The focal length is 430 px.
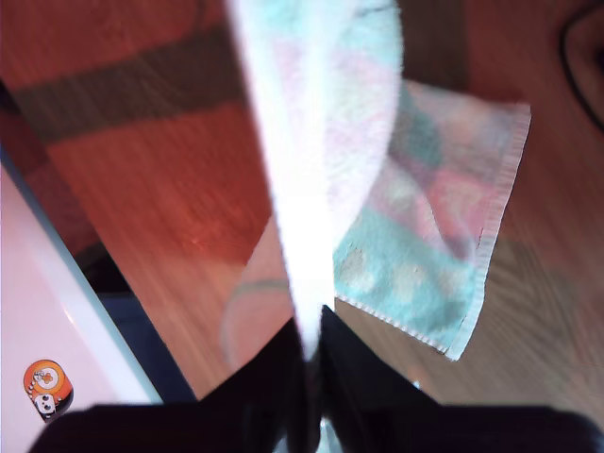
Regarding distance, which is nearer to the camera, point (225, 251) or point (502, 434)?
point (502, 434)

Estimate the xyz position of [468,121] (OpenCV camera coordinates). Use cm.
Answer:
(13.8, -9.3, 37.0)

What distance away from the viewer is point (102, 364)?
35.9 cm

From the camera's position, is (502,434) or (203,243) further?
(203,243)

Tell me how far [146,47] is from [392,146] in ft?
0.755

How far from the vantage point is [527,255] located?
1.198ft

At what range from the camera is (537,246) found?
0.365m

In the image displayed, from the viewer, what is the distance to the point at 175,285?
1.195 feet

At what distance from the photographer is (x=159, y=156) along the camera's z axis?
1.213 ft

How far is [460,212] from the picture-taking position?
367 millimetres

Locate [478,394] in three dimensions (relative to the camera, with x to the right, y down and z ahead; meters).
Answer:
(0.143, 0.139, 0.361)

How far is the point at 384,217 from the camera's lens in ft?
1.197

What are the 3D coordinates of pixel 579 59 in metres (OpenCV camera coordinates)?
(0.236, -0.147, 0.371)

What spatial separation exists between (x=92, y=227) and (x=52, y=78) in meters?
0.135

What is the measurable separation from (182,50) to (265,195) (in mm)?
146

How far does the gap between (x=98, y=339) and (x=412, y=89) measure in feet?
1.122

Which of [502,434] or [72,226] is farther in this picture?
[72,226]

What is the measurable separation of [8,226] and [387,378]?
39.0 centimetres

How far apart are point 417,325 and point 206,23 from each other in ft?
1.043

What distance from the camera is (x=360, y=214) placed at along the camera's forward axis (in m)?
0.363

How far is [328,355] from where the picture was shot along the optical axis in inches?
4.00
